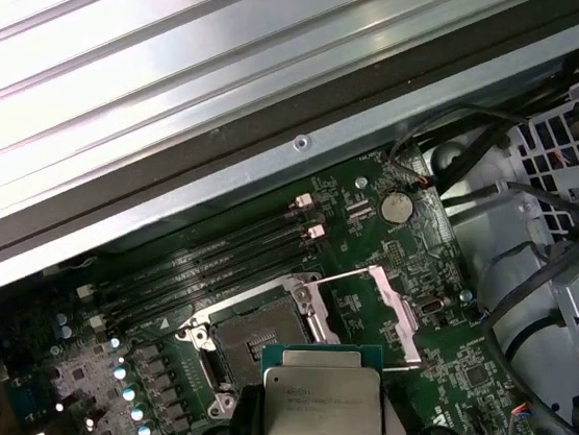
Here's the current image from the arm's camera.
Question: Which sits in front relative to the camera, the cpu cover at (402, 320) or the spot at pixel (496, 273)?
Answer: The cpu cover at (402, 320)

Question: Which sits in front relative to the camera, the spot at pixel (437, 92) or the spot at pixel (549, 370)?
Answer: The spot at pixel (437, 92)

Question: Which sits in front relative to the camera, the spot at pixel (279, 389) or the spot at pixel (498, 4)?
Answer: The spot at pixel (279, 389)

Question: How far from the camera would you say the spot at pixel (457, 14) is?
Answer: 28.7 cm

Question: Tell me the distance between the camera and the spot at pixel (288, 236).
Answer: 26.6 cm

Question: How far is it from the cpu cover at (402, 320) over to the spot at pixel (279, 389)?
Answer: 9.5 cm

